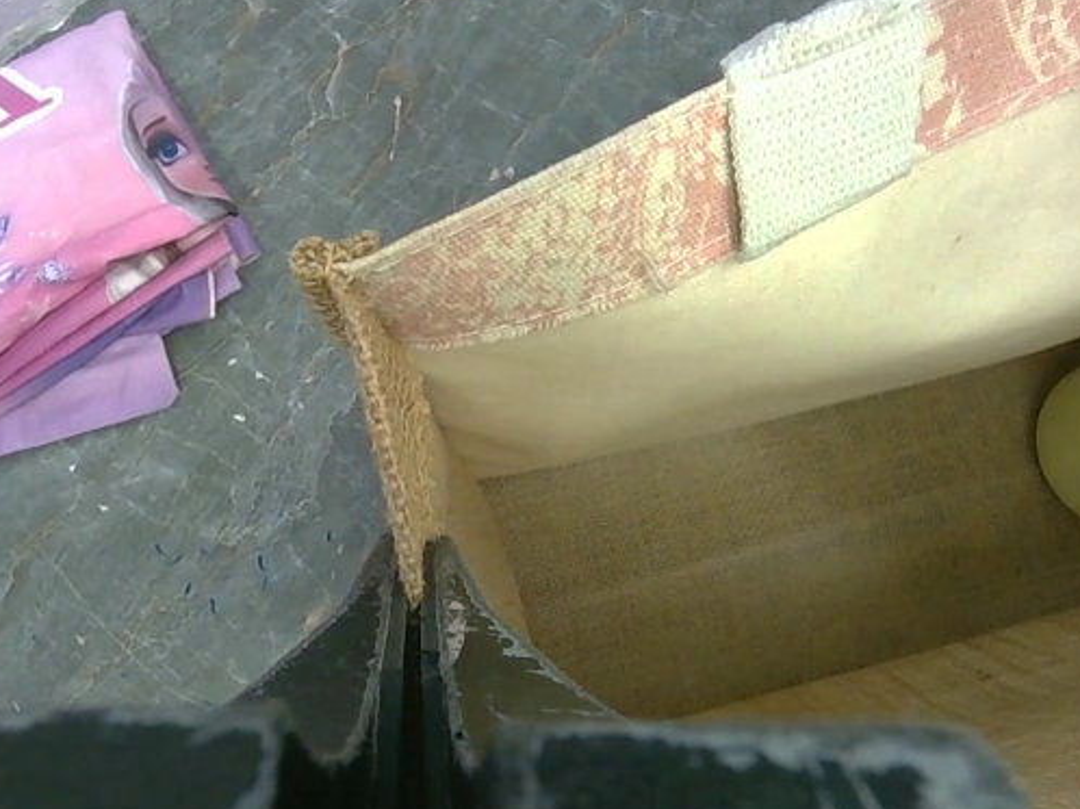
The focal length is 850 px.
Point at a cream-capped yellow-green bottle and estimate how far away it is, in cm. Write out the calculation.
Location: (1074, 419)
Endpoints: (1073, 374), (1073, 510)
Size in the image = 510 - 374 = 136 px
True size ~ 5.8 cm
Depth = focal length * true size / size in the image = 850 * 5.8 / 136 = 36.2 cm
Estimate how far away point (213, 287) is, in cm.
37.5
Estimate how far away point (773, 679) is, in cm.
34.8
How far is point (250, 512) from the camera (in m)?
0.374
